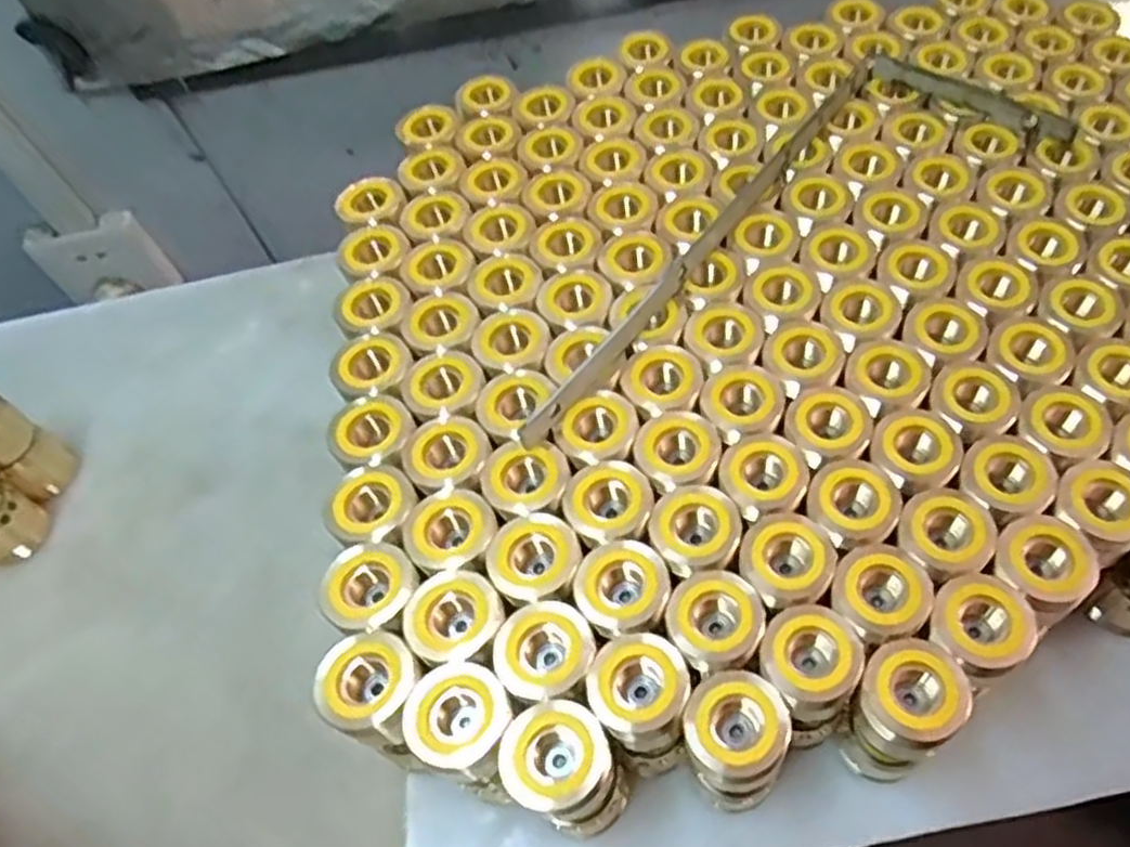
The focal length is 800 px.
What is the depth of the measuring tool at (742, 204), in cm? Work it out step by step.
Opposite edges: (518, 432), (1068, 120)
Physical size parallel to the image plane ≈ 35.4 cm
Apparent size = √((1068 − 518)² + (432 − 120)²) = 632 px
Distance = focal length × physical size / apparent size = 800 × 35.4 / 632 = 44.8 cm
